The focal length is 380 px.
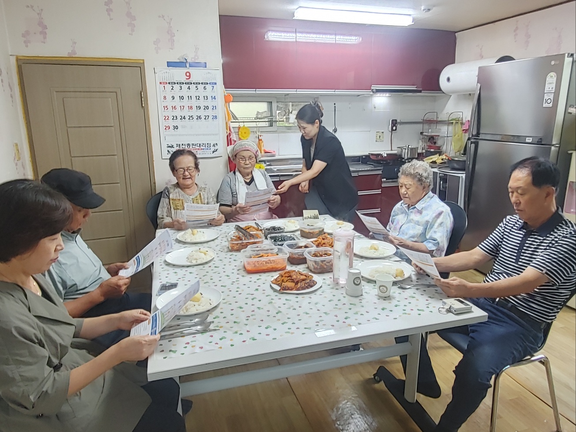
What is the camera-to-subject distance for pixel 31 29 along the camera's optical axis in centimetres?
226

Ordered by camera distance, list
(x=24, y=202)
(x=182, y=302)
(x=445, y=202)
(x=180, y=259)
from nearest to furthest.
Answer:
(x=24, y=202) → (x=182, y=302) → (x=180, y=259) → (x=445, y=202)

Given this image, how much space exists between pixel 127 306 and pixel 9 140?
119 centimetres

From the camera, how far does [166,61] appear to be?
2520mm

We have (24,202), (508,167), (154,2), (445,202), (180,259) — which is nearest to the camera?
(24,202)

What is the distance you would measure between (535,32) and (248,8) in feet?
7.93

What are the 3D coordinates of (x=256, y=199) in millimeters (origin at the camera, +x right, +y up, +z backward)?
(-183, 97, -2201)

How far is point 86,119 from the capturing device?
246cm

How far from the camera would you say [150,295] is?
1.90 meters

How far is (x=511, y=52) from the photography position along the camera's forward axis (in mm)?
2701

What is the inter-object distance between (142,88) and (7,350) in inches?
81.8

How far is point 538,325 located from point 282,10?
285cm

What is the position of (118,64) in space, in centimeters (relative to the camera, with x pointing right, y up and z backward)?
(-109, 97, -243)

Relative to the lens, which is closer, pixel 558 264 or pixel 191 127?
pixel 558 264

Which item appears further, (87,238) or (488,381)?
(87,238)

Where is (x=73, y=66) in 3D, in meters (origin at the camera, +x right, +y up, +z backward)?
(-1.34, 0.93, -2.37)

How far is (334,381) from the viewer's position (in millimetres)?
1888

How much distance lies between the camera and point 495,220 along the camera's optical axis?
3.00 meters

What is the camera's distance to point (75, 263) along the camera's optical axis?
4.77 ft

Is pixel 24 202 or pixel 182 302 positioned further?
pixel 182 302

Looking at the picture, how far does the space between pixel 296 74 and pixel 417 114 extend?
1574 mm

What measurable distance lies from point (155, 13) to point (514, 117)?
8.48 ft

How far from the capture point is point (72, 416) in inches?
36.6
